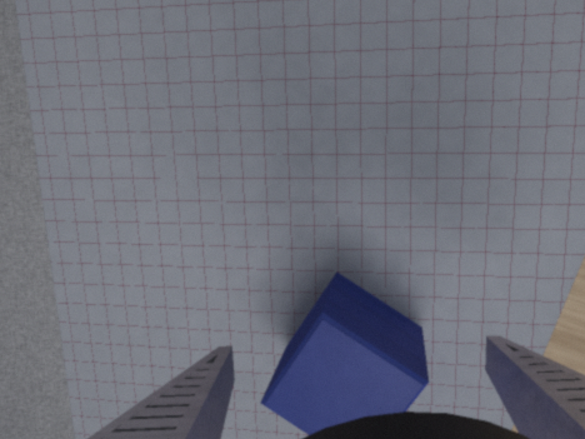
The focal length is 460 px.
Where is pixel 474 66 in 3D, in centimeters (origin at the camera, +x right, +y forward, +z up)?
(6.6, 16.0, 5.5)

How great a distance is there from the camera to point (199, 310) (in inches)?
8.16

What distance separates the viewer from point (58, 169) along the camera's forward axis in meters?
0.21

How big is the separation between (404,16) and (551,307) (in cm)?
12.4

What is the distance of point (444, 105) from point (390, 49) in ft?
0.09

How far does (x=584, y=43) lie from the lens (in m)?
0.15

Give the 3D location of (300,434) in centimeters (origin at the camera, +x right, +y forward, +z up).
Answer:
(0.4, 21.1, -9.6)

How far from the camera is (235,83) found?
7.09 inches

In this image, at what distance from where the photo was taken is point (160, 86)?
18.7 centimetres

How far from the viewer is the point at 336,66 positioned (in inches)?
6.70

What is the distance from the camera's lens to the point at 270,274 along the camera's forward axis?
196 millimetres

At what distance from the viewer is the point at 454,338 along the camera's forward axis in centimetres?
18.5

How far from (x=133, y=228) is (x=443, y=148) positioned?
0.438 feet

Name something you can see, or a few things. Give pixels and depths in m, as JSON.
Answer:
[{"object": "cube", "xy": [348, 362], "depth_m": 0.152}]

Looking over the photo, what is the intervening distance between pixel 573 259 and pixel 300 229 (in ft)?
0.34
